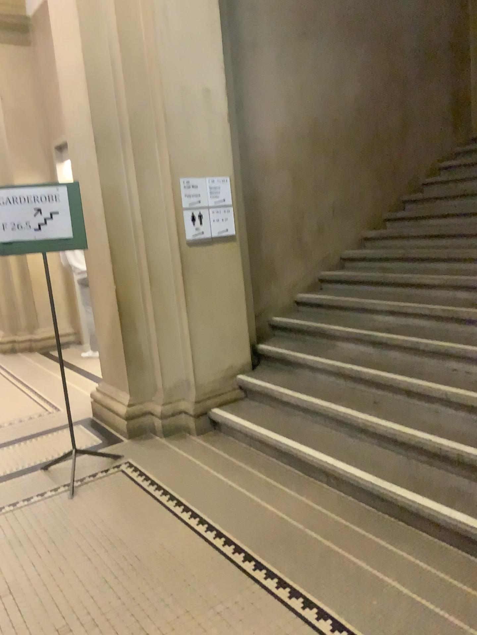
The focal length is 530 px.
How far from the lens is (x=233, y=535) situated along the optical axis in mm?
2557

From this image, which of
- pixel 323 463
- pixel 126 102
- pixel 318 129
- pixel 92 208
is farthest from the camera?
pixel 318 129

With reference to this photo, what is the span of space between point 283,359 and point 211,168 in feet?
5.03

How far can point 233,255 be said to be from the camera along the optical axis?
409cm

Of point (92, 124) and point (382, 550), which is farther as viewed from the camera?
point (92, 124)

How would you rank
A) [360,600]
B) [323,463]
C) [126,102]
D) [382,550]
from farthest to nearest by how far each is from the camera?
[126,102] > [323,463] > [382,550] > [360,600]

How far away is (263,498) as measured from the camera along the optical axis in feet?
9.43

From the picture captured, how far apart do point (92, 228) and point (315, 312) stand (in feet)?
6.34

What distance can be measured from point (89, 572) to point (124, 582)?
0.20 m

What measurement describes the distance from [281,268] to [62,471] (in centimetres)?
243

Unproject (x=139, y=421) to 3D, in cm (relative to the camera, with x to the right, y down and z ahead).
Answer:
(-74, 79, 393)

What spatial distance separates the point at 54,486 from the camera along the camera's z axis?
3.22 m

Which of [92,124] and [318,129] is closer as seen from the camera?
[92,124]

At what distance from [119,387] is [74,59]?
2.31m

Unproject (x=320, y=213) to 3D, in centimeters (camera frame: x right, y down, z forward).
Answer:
(76, -96, 498)

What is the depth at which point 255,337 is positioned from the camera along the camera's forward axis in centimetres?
448

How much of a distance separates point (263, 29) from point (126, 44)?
55.3 inches

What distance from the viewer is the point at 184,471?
3.28m

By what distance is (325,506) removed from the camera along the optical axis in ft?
8.99

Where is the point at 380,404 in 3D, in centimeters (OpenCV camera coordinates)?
(84, 53, 319)

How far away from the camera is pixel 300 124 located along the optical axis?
4.70 m

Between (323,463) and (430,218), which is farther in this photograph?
(430,218)

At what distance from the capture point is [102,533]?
268 centimetres
